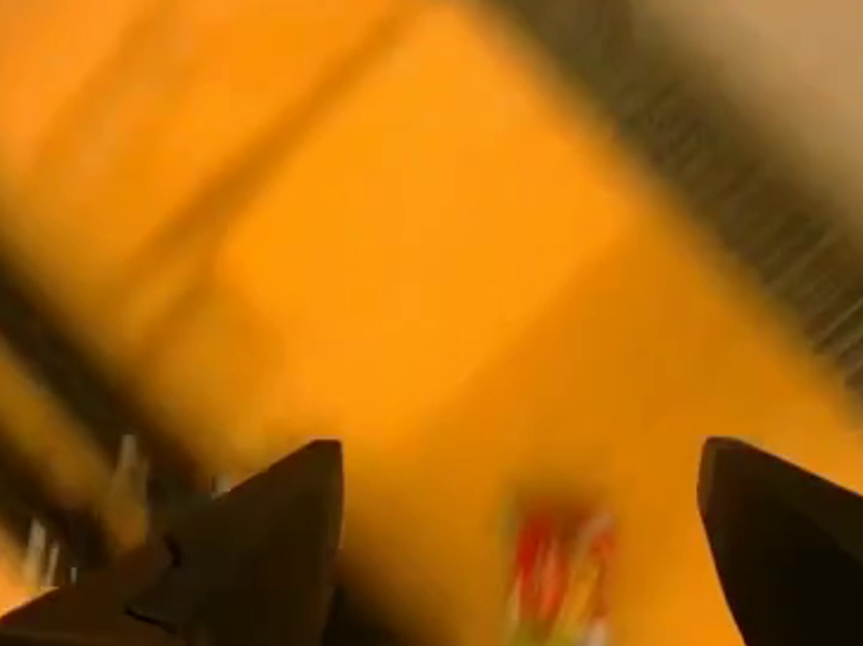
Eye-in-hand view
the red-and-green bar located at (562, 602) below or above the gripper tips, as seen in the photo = below
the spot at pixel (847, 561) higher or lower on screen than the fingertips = lower
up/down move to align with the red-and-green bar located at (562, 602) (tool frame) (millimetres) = down 120
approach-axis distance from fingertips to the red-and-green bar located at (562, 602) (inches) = 4.7
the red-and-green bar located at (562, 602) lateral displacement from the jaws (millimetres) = right 35
